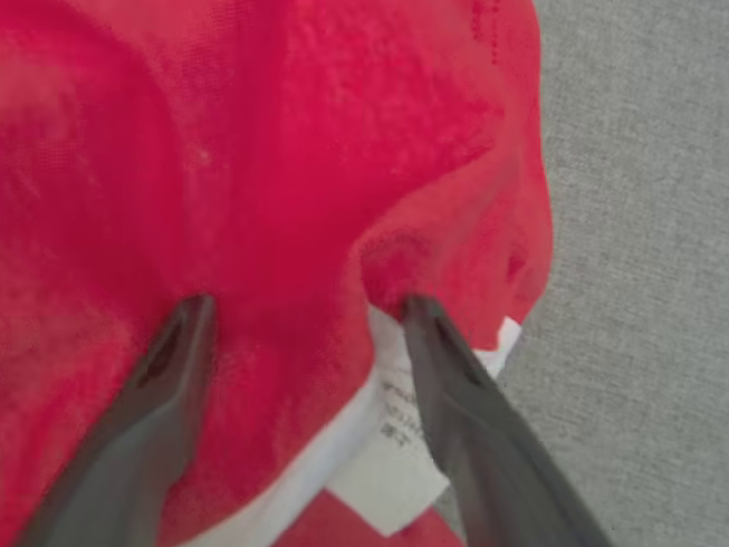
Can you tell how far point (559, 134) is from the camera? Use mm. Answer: 166 mm
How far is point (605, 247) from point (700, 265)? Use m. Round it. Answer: 0.03 m
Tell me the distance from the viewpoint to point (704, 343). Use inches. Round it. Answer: 6 in
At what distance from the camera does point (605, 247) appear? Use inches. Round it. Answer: 6 in
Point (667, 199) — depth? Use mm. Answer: 165 mm
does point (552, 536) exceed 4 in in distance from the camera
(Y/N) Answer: N
